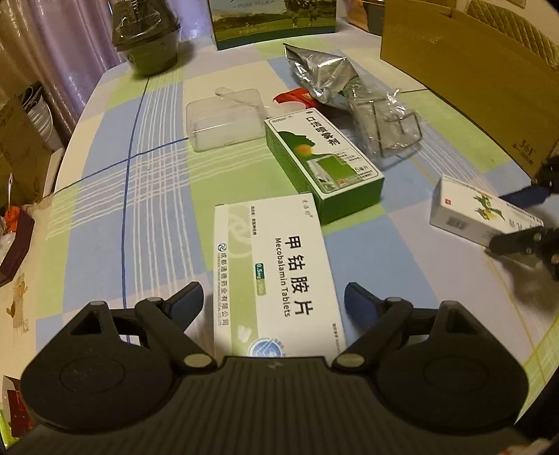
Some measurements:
The depth of point 310,70 is 290 millimeters.
Depth comparison of point 252,18 and point 305,243: the farther is point 252,18.
Point 319,438 appears at a camera distance of 36 millimeters.
The actual distance between point 252,18 and point 305,243 is close to 483 millimeters.
Seen from the camera, point 144,258 lies at a depth of 195 millimeters.
From point 144,258 to point 307,190 it is 143 millimeters.
